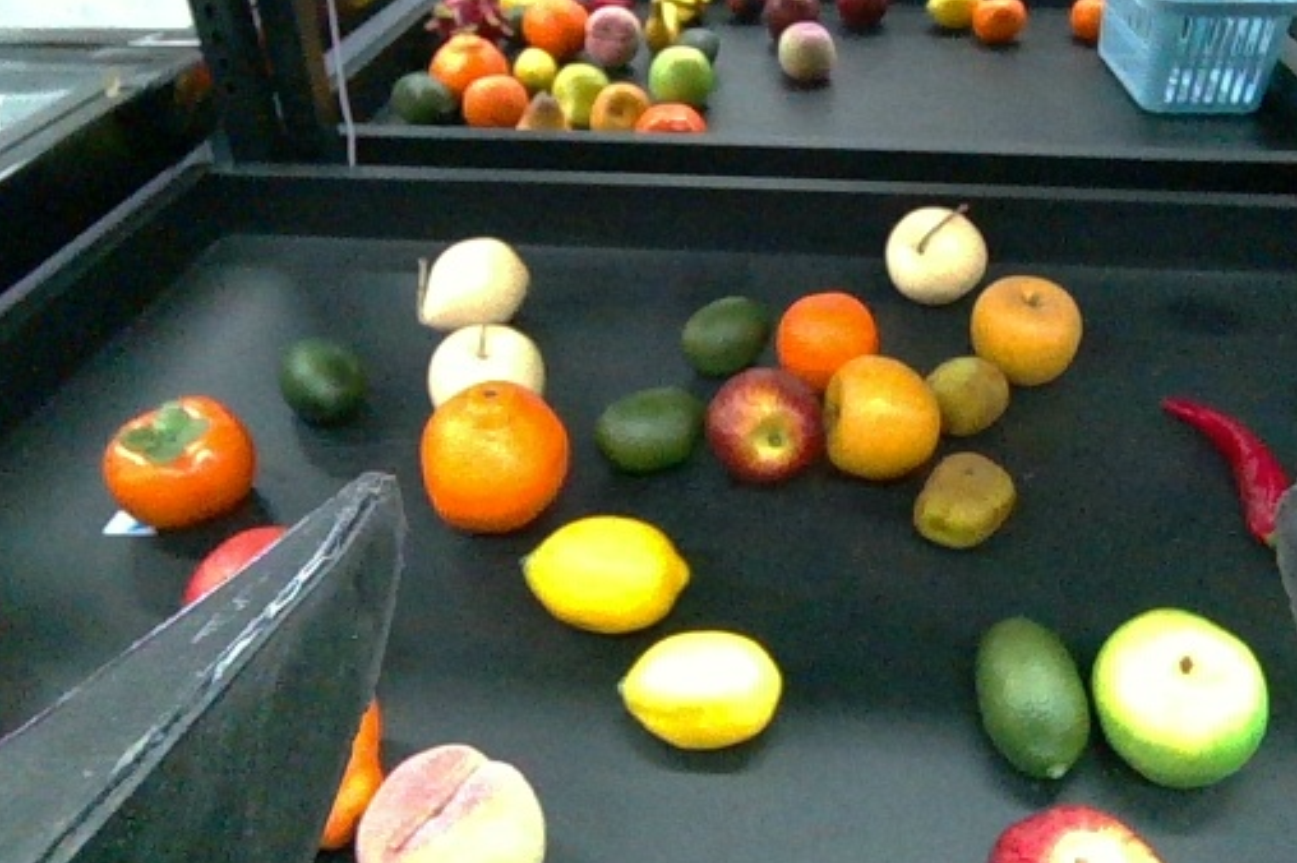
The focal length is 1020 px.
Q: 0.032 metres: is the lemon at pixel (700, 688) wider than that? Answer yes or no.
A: yes
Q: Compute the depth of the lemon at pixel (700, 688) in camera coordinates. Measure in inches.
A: around 20.9 inches
